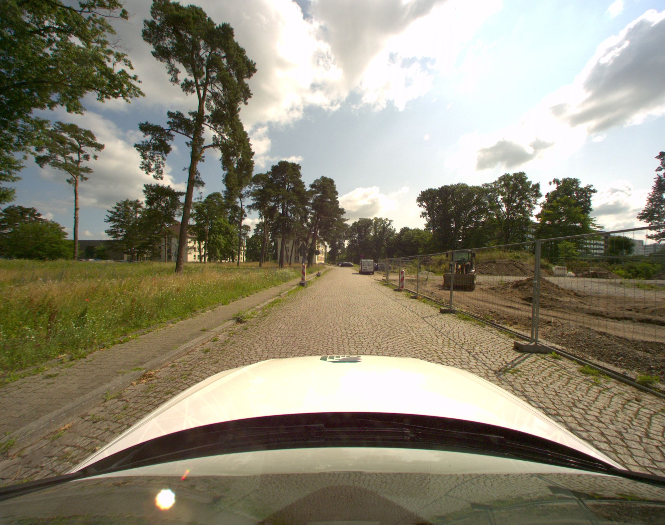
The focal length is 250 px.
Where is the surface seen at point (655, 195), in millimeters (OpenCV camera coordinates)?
(55292, -11233, 43170)

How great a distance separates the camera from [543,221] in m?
54.7

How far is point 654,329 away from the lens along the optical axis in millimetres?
7246

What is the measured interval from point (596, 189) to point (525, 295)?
65.4 metres

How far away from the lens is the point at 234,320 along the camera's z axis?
21.8 ft

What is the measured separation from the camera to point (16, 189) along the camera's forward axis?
18685mm

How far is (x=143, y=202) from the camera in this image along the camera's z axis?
59.1 ft

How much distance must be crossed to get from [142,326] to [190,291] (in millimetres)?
2577

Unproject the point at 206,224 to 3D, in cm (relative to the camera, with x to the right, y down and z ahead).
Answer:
(-3586, -988, 6804)

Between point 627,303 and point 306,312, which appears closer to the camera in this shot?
point 306,312

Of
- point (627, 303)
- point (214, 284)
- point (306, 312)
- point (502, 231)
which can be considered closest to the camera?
point (306, 312)

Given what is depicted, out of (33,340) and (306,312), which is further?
(306,312)

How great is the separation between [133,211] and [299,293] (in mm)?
91682

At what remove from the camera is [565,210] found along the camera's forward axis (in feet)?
173

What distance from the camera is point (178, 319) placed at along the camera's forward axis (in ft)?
20.8

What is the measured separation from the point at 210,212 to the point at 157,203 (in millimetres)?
45424

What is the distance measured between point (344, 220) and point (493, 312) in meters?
49.3

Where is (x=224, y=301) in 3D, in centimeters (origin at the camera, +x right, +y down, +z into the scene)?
(-400, 142, 883)

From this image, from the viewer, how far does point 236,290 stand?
1088 cm

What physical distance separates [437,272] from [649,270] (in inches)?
1091

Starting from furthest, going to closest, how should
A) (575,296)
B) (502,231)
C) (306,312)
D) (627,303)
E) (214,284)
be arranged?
(502,231)
(575,296)
(627,303)
(214,284)
(306,312)

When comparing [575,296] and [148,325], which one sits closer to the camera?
[148,325]

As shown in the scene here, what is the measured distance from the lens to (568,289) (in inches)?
715
